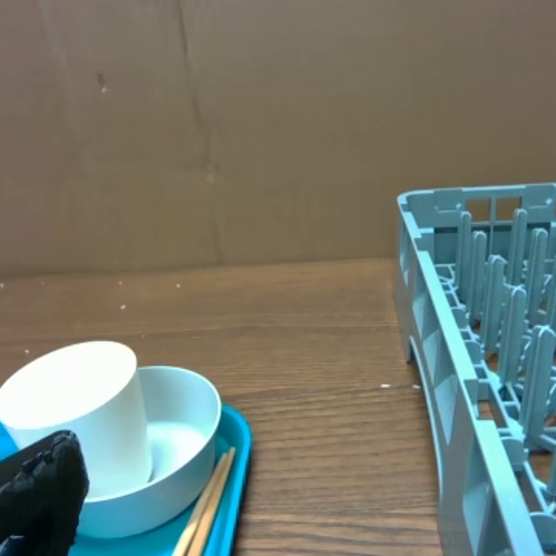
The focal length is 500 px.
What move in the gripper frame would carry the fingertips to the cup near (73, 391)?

left: 13.8 centimeters; down: 10.1 centimeters; forward: 15.1 centimeters

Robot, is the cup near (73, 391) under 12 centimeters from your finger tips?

no

